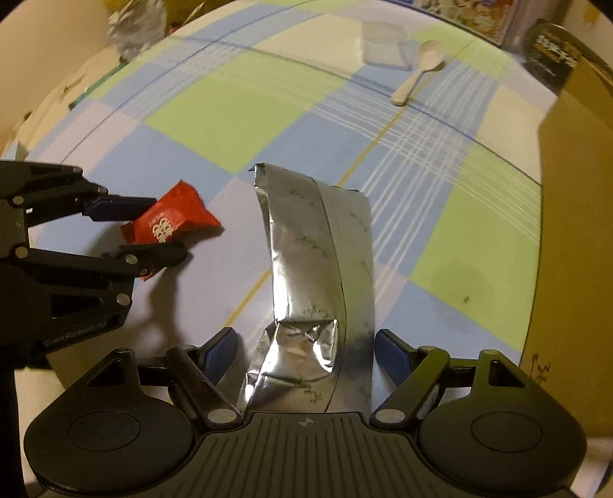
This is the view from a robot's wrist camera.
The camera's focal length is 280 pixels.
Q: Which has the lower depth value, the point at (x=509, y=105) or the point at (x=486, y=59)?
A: point at (x=509, y=105)
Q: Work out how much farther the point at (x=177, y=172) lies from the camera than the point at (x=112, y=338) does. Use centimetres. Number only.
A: 5.0
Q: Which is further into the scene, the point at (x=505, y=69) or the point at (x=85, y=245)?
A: point at (x=505, y=69)
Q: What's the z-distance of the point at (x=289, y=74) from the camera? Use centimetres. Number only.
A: 26.0
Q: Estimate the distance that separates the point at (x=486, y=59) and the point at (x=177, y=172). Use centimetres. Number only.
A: 46.9
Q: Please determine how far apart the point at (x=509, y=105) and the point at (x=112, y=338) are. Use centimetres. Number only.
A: 47.0
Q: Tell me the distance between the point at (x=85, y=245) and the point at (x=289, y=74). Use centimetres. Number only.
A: 26.1
